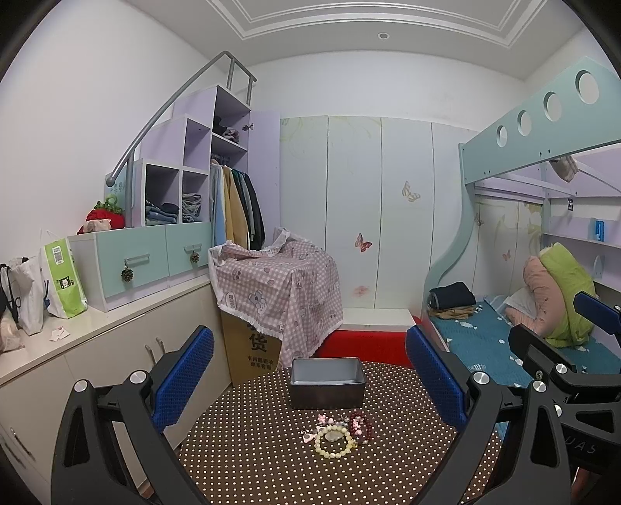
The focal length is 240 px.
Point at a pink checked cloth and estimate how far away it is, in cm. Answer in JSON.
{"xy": [283, 288], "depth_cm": 106.4}
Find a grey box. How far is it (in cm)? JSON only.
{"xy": [322, 383], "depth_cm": 40.4}
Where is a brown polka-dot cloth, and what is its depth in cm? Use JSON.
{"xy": [242, 453], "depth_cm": 28.9}
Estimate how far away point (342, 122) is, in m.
1.613
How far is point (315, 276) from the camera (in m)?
1.373
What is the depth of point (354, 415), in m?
0.381
